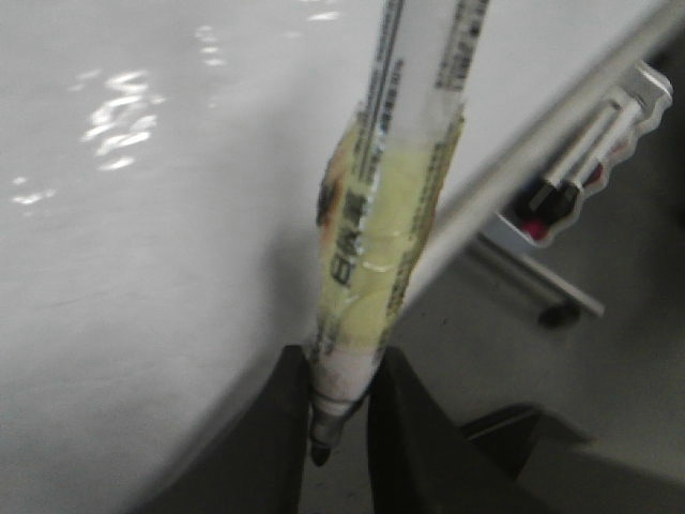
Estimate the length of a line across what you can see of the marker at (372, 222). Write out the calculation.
Actual size ≈ 2.0 cm
Edges: (318, 206), (427, 239)
Size in the image = sqrt((427 - 318)^2 + (239 - 206)^2) = 114 px
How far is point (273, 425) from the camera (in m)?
0.08
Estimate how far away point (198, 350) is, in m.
0.14
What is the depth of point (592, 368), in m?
1.05
